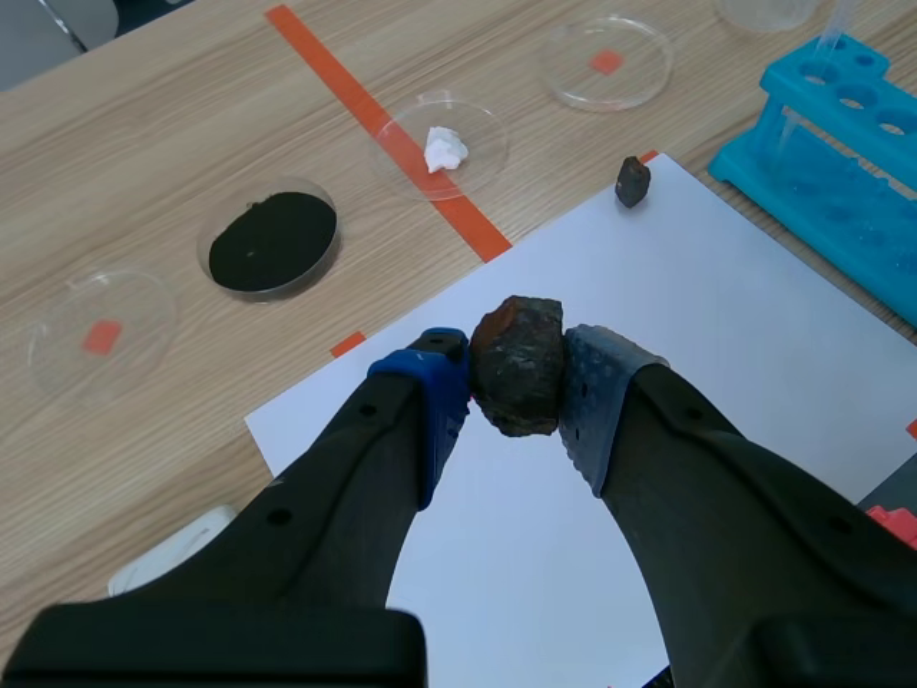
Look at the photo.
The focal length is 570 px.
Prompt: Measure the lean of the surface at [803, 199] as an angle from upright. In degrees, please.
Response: 84 deg

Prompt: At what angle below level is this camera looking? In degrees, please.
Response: 61 deg

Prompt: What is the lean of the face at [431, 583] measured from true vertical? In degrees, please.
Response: 90 deg

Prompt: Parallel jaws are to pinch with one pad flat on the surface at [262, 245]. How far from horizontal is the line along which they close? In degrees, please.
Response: 87 deg

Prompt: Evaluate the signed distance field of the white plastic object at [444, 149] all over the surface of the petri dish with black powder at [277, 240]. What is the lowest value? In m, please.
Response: 0.06 m

